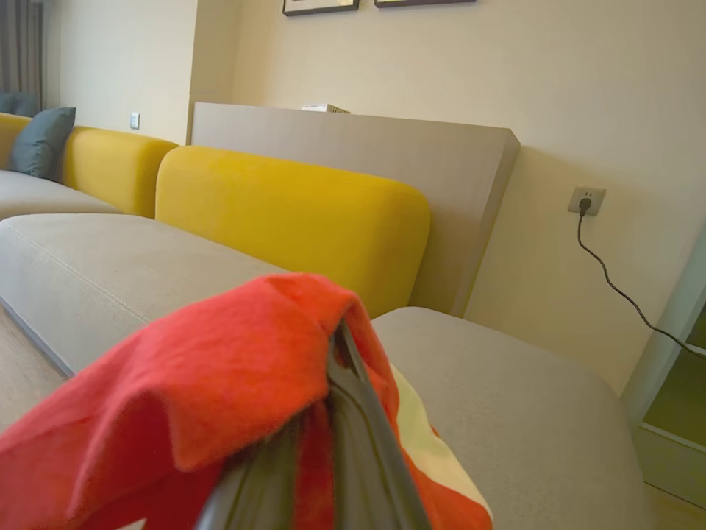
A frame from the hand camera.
Quick check: how far is the wall socket at [586, 201] from the surface at [514, 399] (millimetres)? Leave out the unit.
Answer:
813
Quick check: how far is the surface at [612, 89] from the grey seat at [504, 398] (millimetres)? Leave out the unit.
Answer:
1009
Quick check: how far is the surface at [390, 113] from the surface at [157, 40] (millimetres)? Leave out the unit.
Answer:
1263
Quick check: how far is the surface at [258, 70] from the surface at [437, 76] (millimetres)? Leave out the unit.
Answer:
896
How do the grey seat at [504, 398] and the wall socket at [586, 201] compare, which is closer to the camera?
Answer:
grey seat
Distance of the surface at [514, 399] from the lens (millimetres)? Leave out the unit.
Answer:
572
Hey, which is nearer the camera, the surface at [157, 40] or the surface at [390, 113]?
Answer:
surface at [390, 113]
